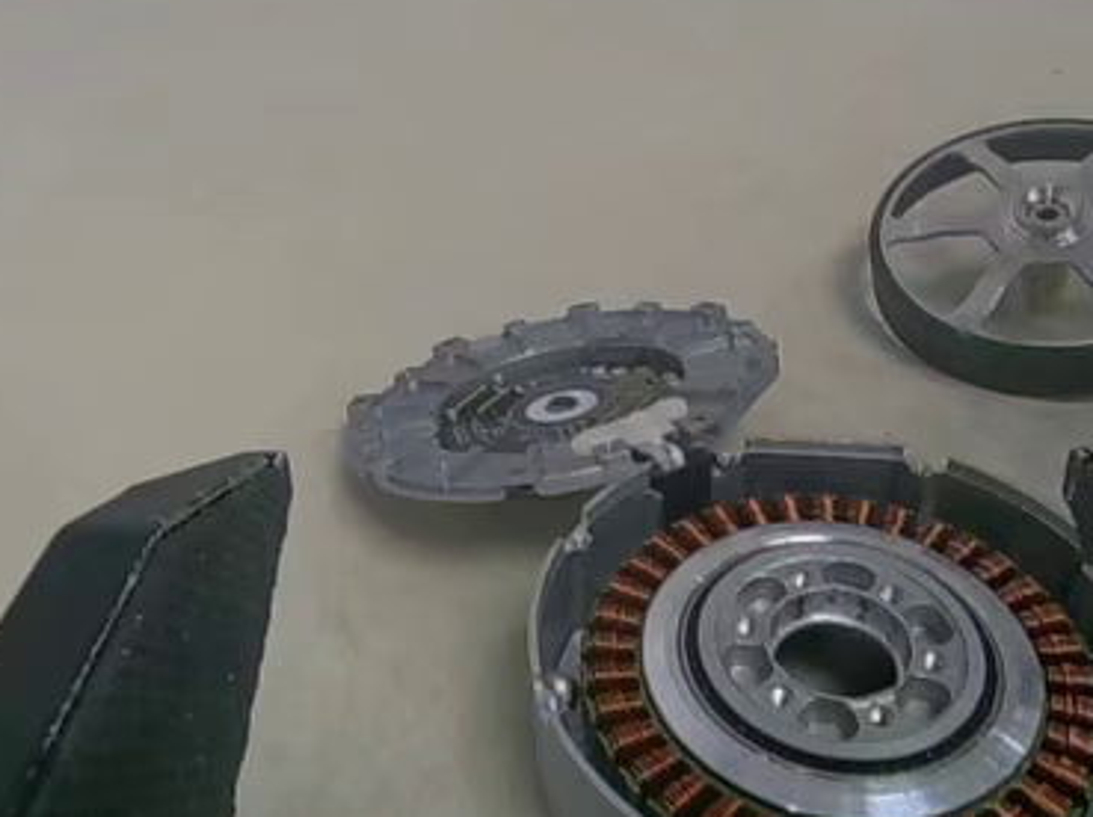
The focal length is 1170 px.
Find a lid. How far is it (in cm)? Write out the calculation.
Position in the image: (596, 395)
Opposite edges: (349, 455), (774, 349)
Size in the image = √((774 - 349)² + (455 - 349)²) = 438 px
True size ≈ 7.3 cm
Distance from the camera = focal length × true size / size in the image = 1170 × 7.3 / 438 = 19.5 cm
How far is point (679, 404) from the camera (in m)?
0.181
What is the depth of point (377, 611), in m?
0.176
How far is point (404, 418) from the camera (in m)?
0.197
